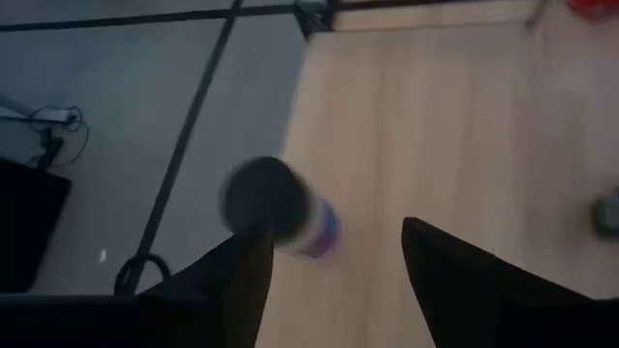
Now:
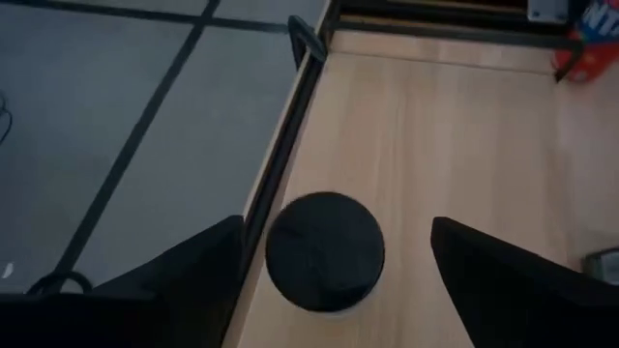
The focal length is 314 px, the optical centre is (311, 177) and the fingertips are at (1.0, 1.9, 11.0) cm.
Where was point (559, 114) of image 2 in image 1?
[528, 62]
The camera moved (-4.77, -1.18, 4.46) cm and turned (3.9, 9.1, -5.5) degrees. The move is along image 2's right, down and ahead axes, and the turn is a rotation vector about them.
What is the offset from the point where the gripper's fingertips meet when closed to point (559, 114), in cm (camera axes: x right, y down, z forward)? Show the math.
Match in image 1: (528, 62)
Lens distortion: small
Without the rotation = (528, 62) rotated by (-3.9, -9.1, 5.5) degrees = (466, 111)
Shift in x = 466 - 559 = -93 px
Pixels from centre = 466 - 311 = 155 px
Depth = (focal length * move right - pixels from centre * move ahead) / shift = (314 * (-4.77) - 155 * 4.46) / (-93) = (-1497.78 - 691.3) / (-93) = -2189.08 / (-93) = 23.5 cm
Right of the camera: about 18.8 cm
Down from the camera: about -4.8 cm
From the fingertips = (right, down, depth) - fingertips = (18.8, -4.8, 23.5) - (1.0, 1.9, 11.0) = (17.8, -6.7, 12.5) cm
Is that point where the fingertips would close? no
